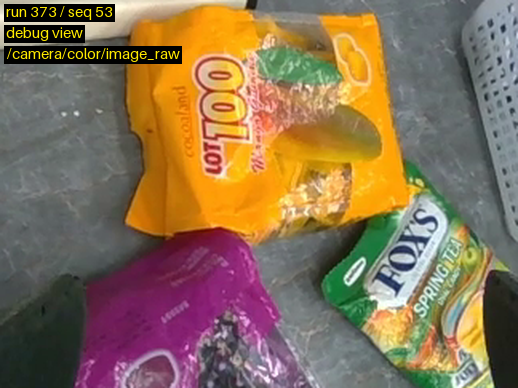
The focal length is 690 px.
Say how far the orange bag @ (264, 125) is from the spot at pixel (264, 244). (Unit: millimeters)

About 91 mm

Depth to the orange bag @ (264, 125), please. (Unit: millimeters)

About 396 mm

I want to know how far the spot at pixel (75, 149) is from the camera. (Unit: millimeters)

About 404 mm

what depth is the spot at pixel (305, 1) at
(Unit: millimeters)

About 512 mm

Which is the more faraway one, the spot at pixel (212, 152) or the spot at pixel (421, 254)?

The spot at pixel (421, 254)

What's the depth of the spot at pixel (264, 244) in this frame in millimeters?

About 451 mm

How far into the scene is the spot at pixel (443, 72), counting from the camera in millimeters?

About 566 mm

